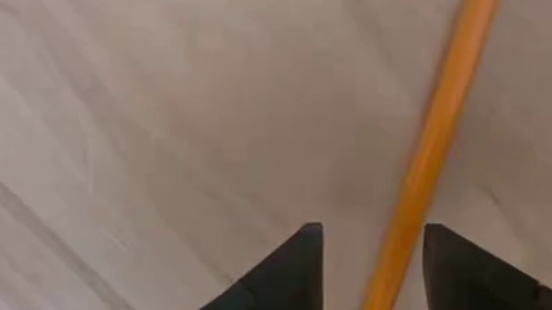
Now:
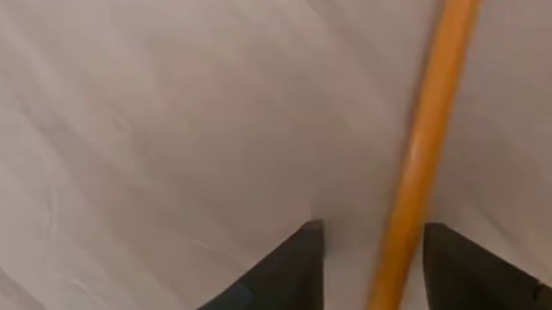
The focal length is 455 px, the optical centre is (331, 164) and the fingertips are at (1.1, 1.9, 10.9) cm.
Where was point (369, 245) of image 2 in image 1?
[377, 223]
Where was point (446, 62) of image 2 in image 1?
[464, 54]
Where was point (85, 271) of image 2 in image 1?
[116, 225]
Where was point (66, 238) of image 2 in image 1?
[99, 194]
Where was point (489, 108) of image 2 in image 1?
[501, 97]
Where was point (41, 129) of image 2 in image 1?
[78, 91]
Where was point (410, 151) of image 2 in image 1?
[422, 140]
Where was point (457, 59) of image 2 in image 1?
[477, 55]
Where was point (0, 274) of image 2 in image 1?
[41, 225]
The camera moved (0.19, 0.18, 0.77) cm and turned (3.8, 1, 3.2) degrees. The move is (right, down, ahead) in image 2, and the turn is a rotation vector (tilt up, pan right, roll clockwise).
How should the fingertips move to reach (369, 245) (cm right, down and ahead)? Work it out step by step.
Match in image 1: (377, 223)
Lens distortion: small
With the camera's turn undone = (377, 223) rotated by (-3.8, -1, -3.2) degrees = (374, 251)
Shift in y = 251 − 245 = 6 px, too small to triangulate
Depth by eye ≈ 10.7 cm
Right of the camera = (x − centre x) × depth / focal length = (369 − 331) × 10.7 / 455 = 0.9 cm
Down from the camera = (y − centre y) × depth / focal length = (245 − 164) × 10.7 / 455 = 1.9 cm
From the fingertips = (right, down, depth) − fingertips = (0.9, 1.9, 10.7) − (1.1, 1.9, 10.9) = (-0.2, 0.0, -0.2) cm
Between the fingers? yes
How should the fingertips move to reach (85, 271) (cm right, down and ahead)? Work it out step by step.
Match in image 1: (116, 225)
Lens distortion: small
With the camera's turn undone = (116, 225) rotated by (-3.8, -1, -3.2) degrees = (108, 269)
Shift in x = 108 − 85 = 23 px
Pixels from centre = 108 − 331 = -223 px
Depth = (focal length × move right − pixels from centre × move ahead) / shift = (455 × 0.19 − (-223) × 0.77) / 23 = (86.45 − (-171.71)) / 23 = 258.16 / 23 = 11.2 cm
Right of the camera = (x − centre x) × depth / focal length = (85 − 331) × 11.2 / 455 = -6.1 cm
Down from the camera = (y − centre y) × depth / focal length = (271 − 164) × 11.2 / 455 = 2.6 cm
From the fingertips = (right, down, depth) − fingertips = (-6.1, 2.6, 11.2) − (1.1, 1.9, 10.9) = (-7.2, 0.7, 0.3) cm
Between the fingers? no
